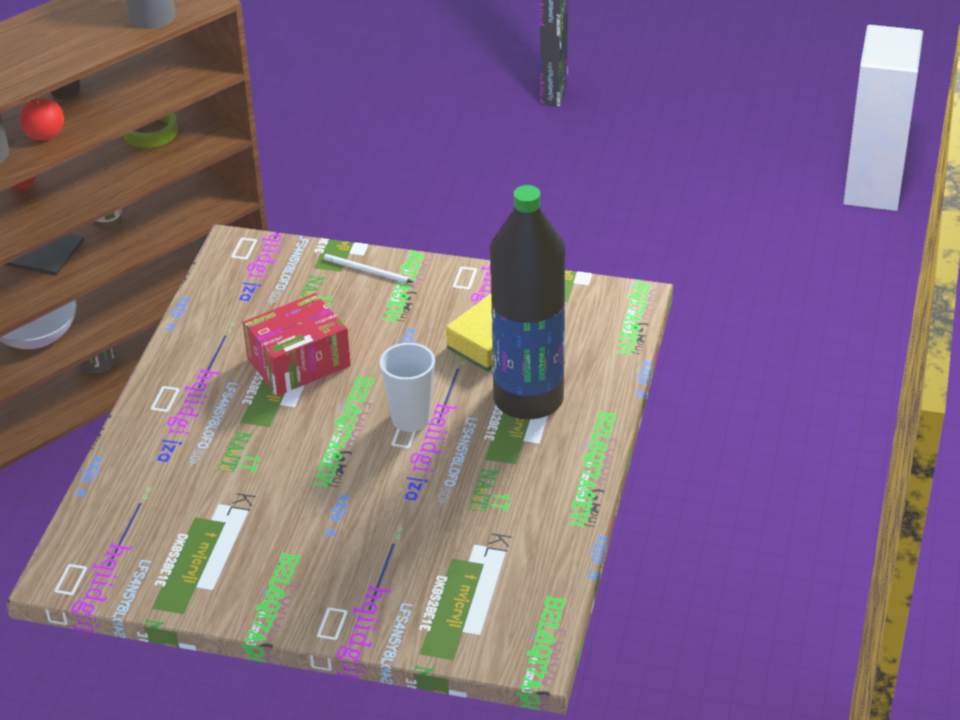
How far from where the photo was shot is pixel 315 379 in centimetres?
248.6

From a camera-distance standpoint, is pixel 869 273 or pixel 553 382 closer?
pixel 553 382

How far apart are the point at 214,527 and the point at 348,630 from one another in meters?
0.228

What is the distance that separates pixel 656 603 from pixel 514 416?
938 millimetres

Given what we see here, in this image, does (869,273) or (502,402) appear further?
(869,273)

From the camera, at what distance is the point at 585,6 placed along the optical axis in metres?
4.666

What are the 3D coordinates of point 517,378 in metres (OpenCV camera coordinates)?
(0.045, 0.022, 2.384)

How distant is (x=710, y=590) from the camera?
328.8 centimetres

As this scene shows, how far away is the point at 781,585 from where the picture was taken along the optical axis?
10.802 ft

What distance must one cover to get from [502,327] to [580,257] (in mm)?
1632

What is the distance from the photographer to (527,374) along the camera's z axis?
2376 mm

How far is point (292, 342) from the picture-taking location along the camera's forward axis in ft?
8.025

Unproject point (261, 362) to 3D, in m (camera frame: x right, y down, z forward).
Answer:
(-0.272, 0.003, 2.473)

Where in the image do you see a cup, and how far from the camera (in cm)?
(408, 384), 235.1 cm

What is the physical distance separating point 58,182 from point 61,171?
32mm

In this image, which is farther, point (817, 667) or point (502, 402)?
point (817, 667)

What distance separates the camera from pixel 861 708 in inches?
93.17

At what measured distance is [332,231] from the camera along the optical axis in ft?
13.253

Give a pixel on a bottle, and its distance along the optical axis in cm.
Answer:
(527, 311), 231.1 cm
